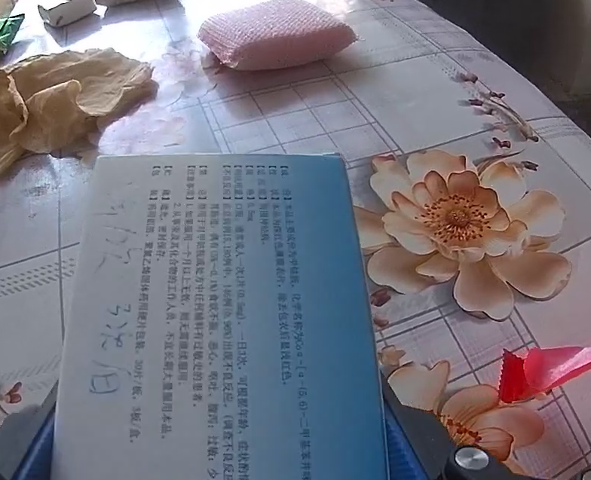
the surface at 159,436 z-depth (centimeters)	8.3
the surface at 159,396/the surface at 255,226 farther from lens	surface at 255,226
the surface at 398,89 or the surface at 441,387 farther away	surface at 398,89
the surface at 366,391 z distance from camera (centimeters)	9.5
